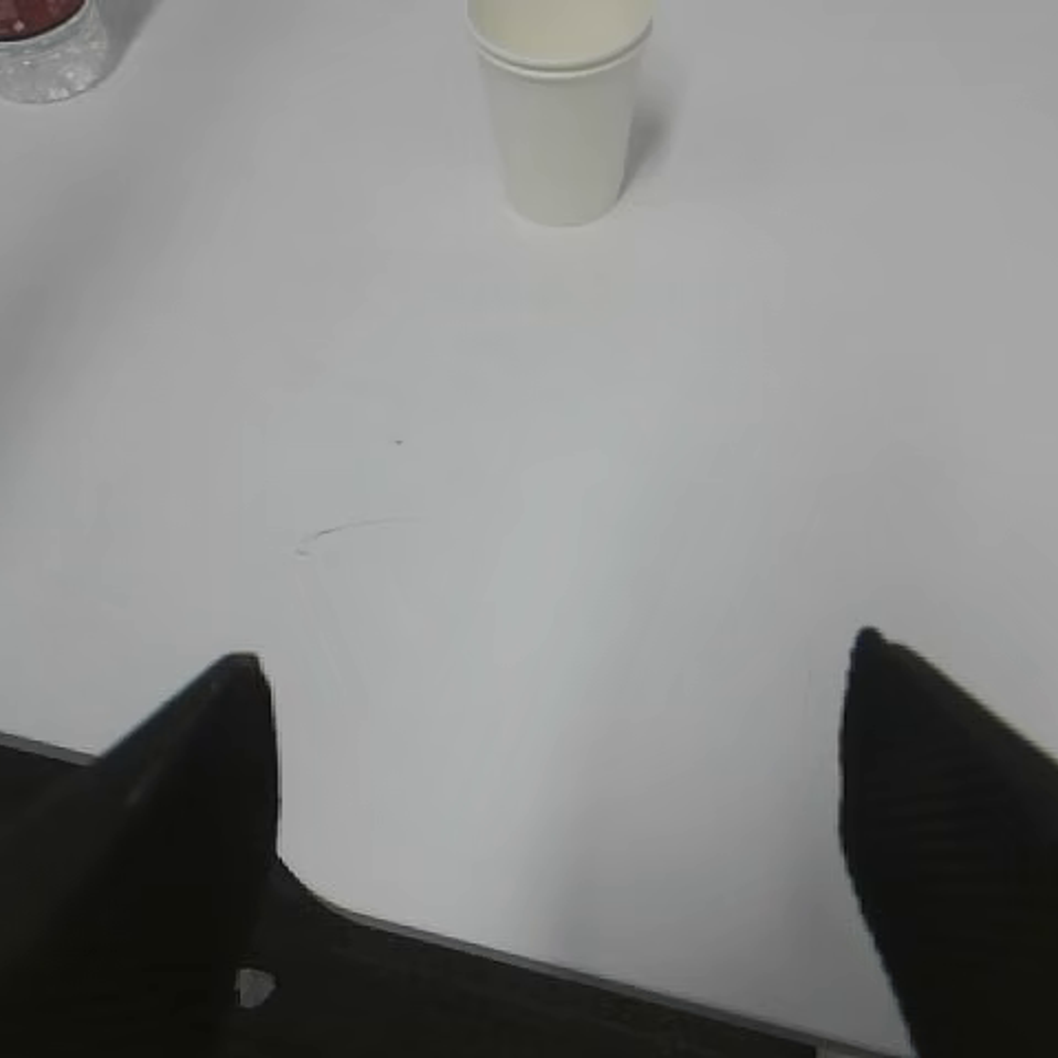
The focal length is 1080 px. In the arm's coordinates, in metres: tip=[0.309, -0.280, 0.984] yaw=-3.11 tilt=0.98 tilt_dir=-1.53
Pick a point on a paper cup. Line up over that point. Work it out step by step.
Paper cup: at (560, 153)
Spot straight below the gripper: (556, 988)
Offset right in the picture: about 0.006 m
Offset up in the picture: about 0.306 m
Picture right, in the arm's axes = (cos(yaw), sin(yaw)) = (cos(-3.11), sin(-3.11)) = (-1.000, -0.032)
Picture up, in the arm's axes = (-sin(yaw), cos(yaw)) = (0.032, -1.000)
Move = offset right * picture right + offset up * picture up = 0.006 * (-1.000, -0.032) + 0.306 * (0.032, -1.000) = (0.004, -0.306) m
Target = tip + move = (0.309, -0.280) + (0.004, -0.306) = (0.313, -0.586) m
Distance to move = sqrt(0.004^2 + (-0.306)^2) = 0.306 m
Lined up to begin with (within 0.02 m)? 0.306 >= 0.02, so no
